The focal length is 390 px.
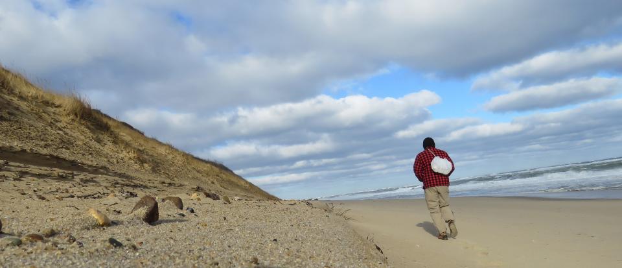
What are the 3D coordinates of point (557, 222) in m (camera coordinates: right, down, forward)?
(4.94, 1.78, 7.84)

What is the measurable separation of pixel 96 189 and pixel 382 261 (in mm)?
4694

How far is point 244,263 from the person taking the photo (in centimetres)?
286

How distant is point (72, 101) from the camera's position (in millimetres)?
10938

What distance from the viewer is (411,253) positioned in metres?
5.49

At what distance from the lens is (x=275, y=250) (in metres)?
3.45

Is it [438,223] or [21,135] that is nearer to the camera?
[438,223]

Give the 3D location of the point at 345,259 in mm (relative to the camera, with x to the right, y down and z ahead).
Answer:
(309, 1115, 3486)

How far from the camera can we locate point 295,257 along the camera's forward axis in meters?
3.24

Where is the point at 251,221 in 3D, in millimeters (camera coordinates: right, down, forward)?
(-802, 1171, 5234)

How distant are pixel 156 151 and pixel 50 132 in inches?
181

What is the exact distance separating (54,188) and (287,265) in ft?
14.3

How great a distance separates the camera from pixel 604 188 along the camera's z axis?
593 inches

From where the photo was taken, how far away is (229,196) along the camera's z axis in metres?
10.4

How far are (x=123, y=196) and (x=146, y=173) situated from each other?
4163 mm

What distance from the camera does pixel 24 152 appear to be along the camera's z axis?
7109 millimetres

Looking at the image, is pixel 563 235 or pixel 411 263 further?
pixel 563 235

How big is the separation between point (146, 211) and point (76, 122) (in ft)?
26.0

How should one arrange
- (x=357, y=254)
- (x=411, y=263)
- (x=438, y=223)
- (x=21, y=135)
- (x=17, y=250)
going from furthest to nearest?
(x=21, y=135), (x=438, y=223), (x=411, y=263), (x=357, y=254), (x=17, y=250)

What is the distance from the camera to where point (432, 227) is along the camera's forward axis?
306 inches

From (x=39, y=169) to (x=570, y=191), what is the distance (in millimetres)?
17511

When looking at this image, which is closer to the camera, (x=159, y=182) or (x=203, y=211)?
(x=203, y=211)

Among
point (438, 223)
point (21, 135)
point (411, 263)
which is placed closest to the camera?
point (411, 263)
